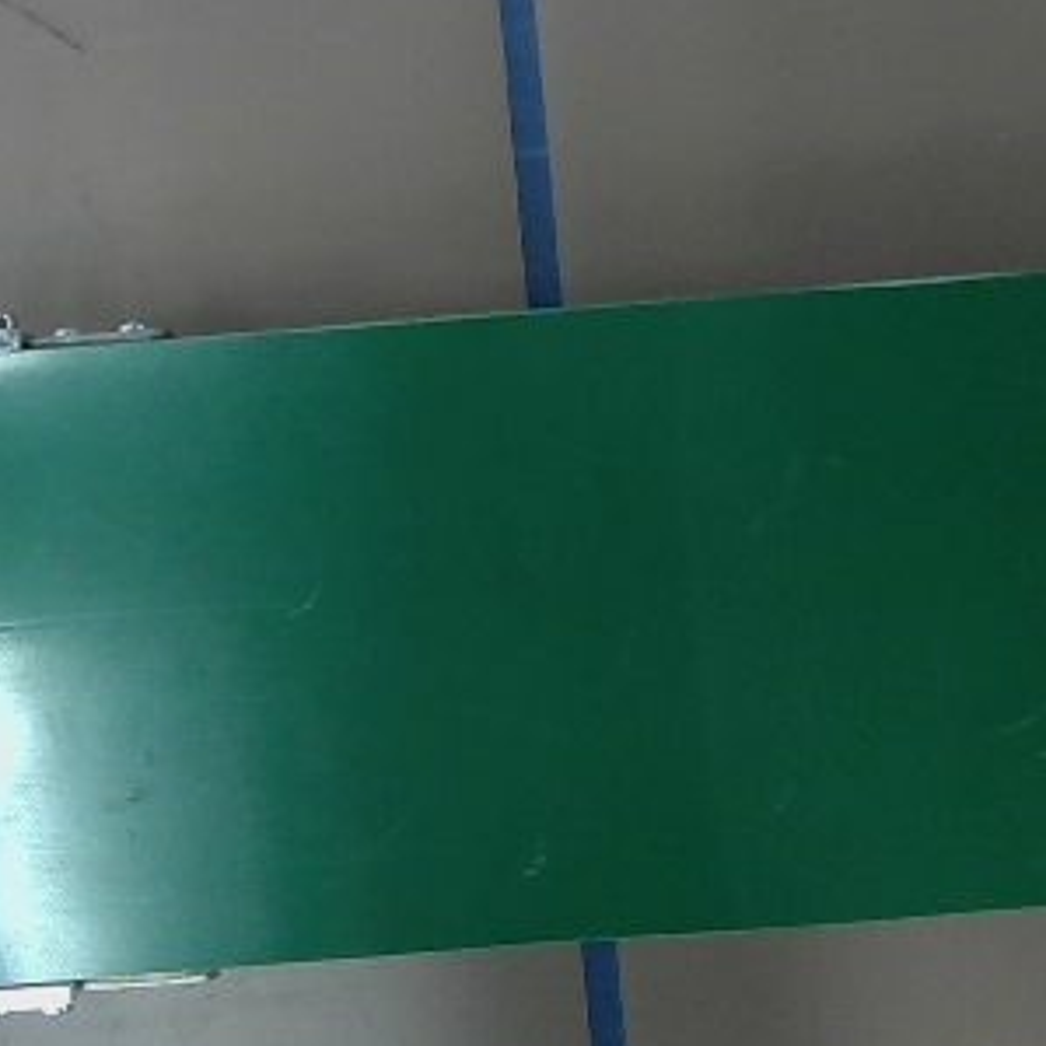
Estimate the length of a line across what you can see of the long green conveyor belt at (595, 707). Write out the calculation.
Actual size ≈ 14.7 cm
Edge pixels: (567, 311), (612, 932)
Apparent size = sqrt((612 - 567)^2 + (932 - 311)^2) = 623 px
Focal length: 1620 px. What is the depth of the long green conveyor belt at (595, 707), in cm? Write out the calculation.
Distance = focal length * actual size / apparent size = 1620 * 14.7 / 623 = 38.2 cm
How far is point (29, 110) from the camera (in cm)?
44.7
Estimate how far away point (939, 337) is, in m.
0.38
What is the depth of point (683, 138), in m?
0.45
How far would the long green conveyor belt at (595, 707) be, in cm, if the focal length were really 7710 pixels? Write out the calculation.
Distance = focal length * actual size / apparent size = 7710 * 14.7 / 623 = 181.9 cm
